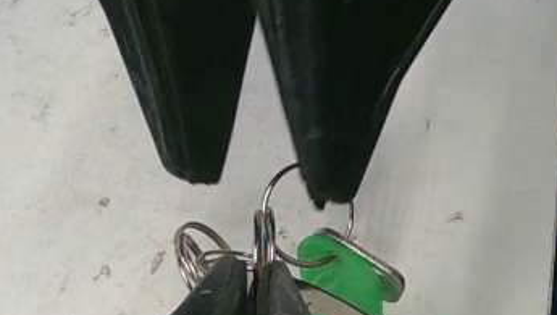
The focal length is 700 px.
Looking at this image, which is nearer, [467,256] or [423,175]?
[467,256]

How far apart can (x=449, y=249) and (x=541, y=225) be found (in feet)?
0.12

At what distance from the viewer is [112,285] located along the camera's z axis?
0.952 feet

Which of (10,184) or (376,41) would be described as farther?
(10,184)

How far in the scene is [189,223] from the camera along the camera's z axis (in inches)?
11.70

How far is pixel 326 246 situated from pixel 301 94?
4.8 cm

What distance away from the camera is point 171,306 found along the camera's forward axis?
27.9 centimetres

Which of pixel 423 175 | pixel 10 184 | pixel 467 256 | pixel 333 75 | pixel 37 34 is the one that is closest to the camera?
pixel 333 75

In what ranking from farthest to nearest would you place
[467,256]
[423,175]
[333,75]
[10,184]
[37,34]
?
[37,34], [10,184], [423,175], [467,256], [333,75]

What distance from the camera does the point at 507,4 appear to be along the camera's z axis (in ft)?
1.14

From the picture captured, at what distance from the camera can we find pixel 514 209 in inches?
10.95

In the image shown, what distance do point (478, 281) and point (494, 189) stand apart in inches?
1.69

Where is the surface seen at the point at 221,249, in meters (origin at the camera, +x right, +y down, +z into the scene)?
(-0.023, 0.038, 0.289)

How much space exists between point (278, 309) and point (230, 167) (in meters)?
0.21

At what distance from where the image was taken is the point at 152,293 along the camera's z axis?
284 mm

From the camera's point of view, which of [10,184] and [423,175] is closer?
[423,175]

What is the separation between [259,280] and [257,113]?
0.20m

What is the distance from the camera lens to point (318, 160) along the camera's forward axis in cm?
13.0

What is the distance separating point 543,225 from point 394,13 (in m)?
0.17

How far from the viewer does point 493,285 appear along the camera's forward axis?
10.22 inches

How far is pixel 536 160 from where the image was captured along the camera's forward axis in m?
0.29

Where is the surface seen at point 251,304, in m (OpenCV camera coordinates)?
(-0.005, 0.028, 0.130)

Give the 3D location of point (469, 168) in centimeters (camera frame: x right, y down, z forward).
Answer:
(8.0, 0.5, 29.3)
